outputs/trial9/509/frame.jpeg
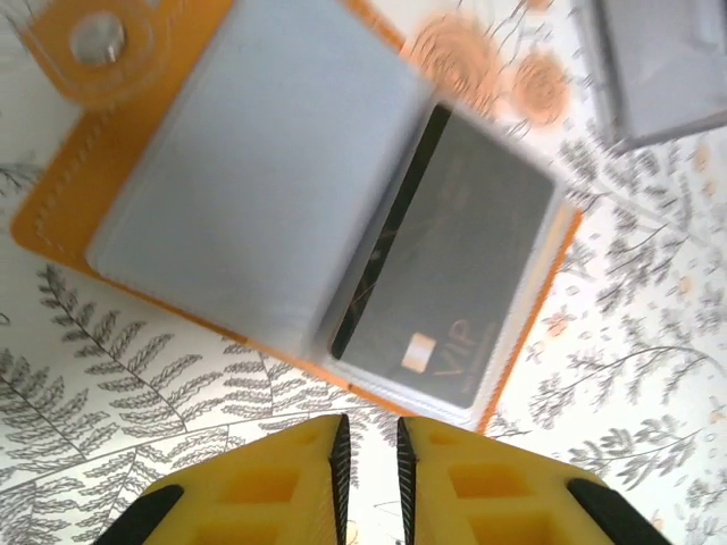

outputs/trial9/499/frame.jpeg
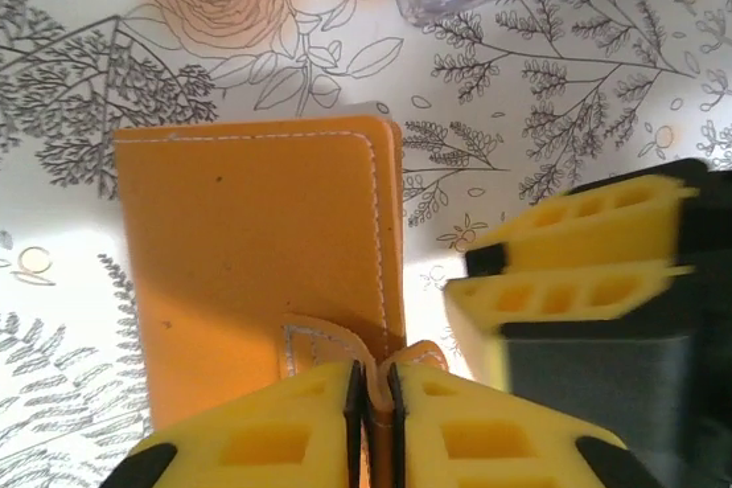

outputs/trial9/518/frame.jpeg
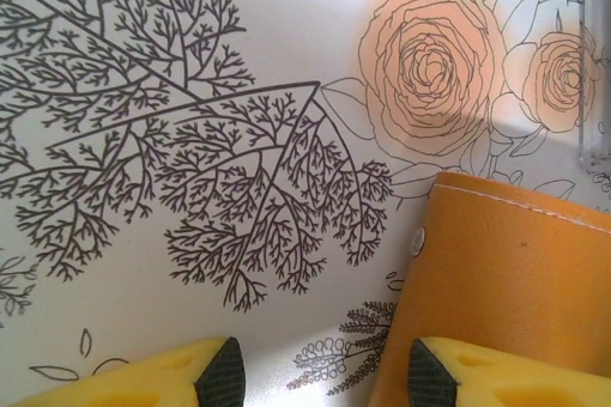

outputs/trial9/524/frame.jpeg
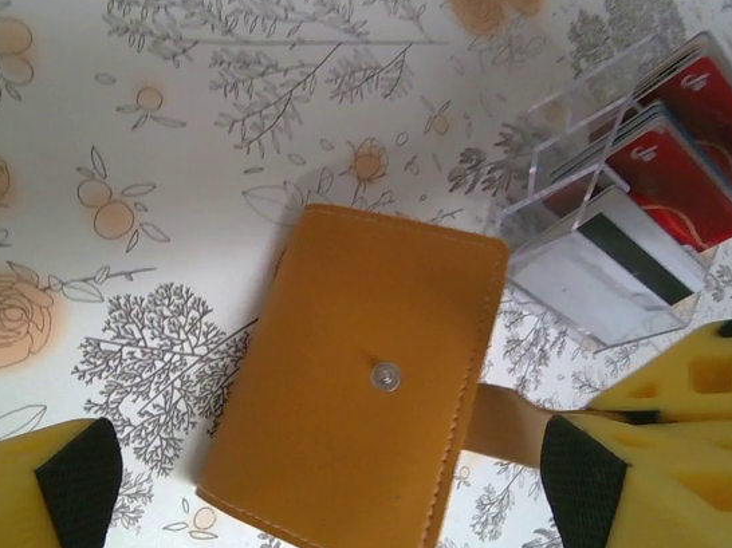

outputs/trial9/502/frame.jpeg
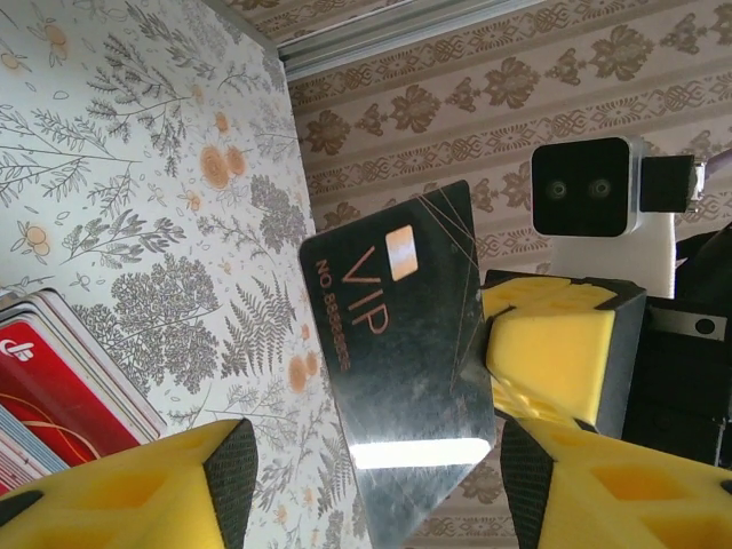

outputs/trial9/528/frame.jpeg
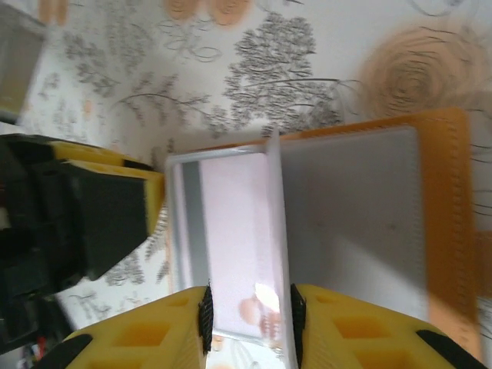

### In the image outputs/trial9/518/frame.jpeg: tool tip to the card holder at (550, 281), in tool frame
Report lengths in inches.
The card holder at (550, 281) is 1.6 inches to the right, 0.6 inches up and 0.1 inches forward.

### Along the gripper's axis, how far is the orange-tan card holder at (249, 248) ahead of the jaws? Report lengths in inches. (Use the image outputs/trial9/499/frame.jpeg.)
Roughly 1.1 inches.

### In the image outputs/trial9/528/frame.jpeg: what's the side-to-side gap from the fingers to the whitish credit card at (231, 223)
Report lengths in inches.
Roughly 0.3 inches to the left.

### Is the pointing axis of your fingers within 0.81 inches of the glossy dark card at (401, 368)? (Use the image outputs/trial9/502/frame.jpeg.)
yes

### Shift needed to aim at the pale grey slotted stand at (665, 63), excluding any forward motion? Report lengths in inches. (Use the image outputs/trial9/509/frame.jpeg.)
That's 4.6 inches to the right and 2.8 inches up.

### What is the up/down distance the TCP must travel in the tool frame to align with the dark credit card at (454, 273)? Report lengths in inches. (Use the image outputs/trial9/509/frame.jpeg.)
Approximately 0.4 inches up.

